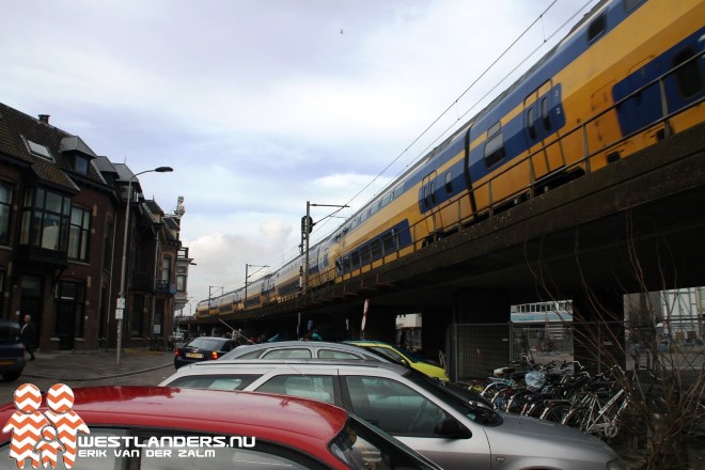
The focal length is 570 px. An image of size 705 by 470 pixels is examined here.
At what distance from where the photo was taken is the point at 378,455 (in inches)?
112

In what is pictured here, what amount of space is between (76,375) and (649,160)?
60.3ft

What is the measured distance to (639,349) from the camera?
8.67 m

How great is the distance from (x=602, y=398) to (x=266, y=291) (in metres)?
50.5

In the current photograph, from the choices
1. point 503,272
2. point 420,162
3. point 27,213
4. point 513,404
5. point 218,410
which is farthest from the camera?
point 27,213

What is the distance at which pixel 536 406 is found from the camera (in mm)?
8742

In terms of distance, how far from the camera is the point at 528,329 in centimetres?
1233

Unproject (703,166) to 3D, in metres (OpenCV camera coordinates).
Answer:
(3.95, -0.77, 6.40)

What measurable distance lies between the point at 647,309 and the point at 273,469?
4770 mm

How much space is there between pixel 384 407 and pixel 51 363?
21.5 metres

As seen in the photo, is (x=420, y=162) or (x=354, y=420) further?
(x=420, y=162)

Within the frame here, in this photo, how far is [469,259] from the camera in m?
12.3

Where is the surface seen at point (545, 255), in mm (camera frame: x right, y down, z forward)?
(3815, 412, 11258)

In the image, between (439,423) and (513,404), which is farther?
(513,404)

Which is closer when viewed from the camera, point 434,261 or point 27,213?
point 434,261

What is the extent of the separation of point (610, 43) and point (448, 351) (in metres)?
9.84

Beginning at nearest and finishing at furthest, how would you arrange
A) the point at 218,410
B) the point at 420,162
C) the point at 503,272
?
1. the point at 218,410
2. the point at 503,272
3. the point at 420,162

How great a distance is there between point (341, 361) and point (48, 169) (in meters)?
25.8

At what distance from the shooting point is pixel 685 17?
7984mm

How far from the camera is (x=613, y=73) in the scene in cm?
950

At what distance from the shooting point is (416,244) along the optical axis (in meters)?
18.5

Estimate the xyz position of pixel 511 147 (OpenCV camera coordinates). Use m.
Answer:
(3.64, -2.00, 13.07)

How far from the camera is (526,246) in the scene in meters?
10.2
